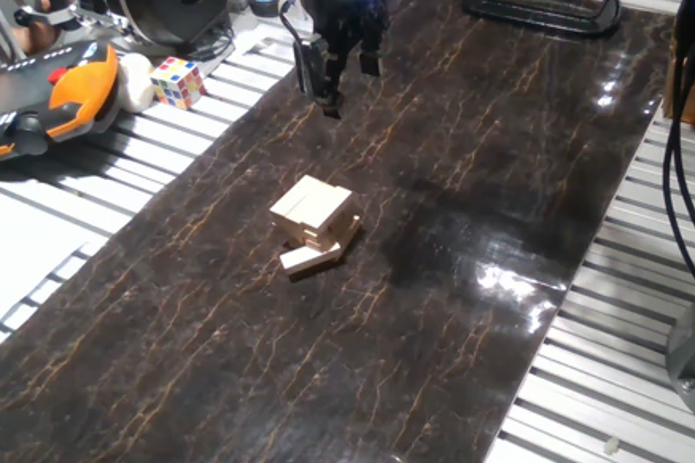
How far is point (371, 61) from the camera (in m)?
0.848
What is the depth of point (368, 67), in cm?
85.8
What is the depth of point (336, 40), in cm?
75.1
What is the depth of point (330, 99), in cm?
78.4
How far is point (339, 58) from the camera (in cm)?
75.8
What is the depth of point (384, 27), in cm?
82.9
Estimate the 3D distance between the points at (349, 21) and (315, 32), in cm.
4.2
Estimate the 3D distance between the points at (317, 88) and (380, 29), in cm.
13.4
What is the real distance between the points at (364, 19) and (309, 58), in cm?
8.5
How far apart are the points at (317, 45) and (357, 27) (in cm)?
7.4
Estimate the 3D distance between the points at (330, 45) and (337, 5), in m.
0.046
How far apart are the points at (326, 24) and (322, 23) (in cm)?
0.5
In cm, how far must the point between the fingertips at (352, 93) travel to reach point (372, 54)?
5.0
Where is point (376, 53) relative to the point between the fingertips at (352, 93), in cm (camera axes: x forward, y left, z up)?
0.0, -2.7, 4.5
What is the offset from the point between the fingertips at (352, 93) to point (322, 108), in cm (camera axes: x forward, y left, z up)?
-4.2, 2.7, -2.6
